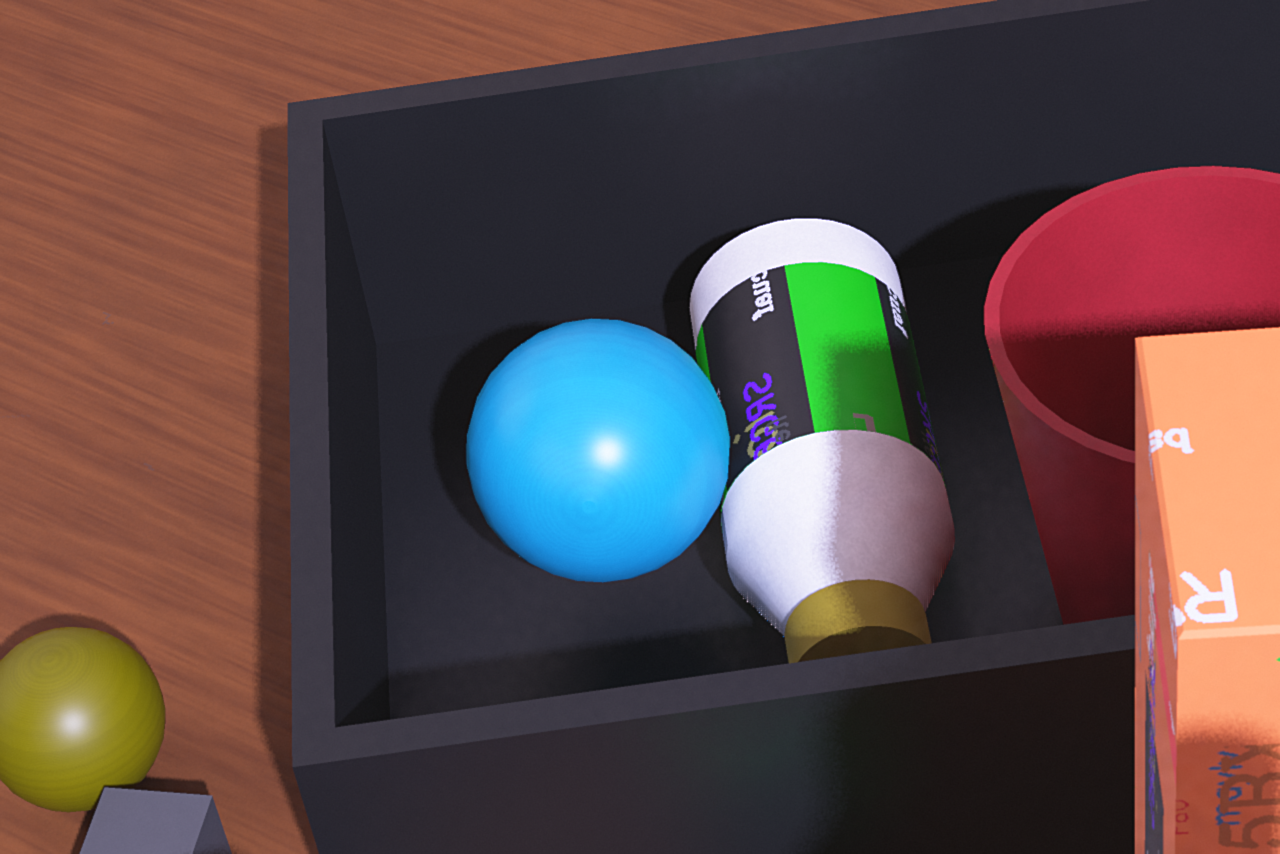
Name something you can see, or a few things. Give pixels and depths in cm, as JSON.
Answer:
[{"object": "ball", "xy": [598, 450], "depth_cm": 63.3}]

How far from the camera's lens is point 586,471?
24.93 inches

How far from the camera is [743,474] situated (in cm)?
65.8

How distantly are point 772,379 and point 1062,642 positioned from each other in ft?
0.386

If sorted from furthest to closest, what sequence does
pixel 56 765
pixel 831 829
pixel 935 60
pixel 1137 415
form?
pixel 935 60 → pixel 56 765 → pixel 831 829 → pixel 1137 415

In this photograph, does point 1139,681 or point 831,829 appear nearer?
point 1139,681

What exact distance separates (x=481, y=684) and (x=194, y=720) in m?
0.065

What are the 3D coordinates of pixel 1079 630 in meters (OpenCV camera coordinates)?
(0.082, 0.038, 0.576)

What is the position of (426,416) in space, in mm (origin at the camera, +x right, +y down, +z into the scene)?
(-52, -3, 741)

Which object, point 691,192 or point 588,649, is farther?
point 691,192

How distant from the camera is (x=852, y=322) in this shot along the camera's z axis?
0.678 m

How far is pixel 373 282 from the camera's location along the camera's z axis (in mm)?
747

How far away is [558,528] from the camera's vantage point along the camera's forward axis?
0.639 metres

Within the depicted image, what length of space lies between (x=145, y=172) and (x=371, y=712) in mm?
236

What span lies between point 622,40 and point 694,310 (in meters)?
0.155

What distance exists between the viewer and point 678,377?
2.117 ft

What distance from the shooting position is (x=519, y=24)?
852 mm

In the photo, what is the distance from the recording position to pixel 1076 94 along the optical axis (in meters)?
0.725
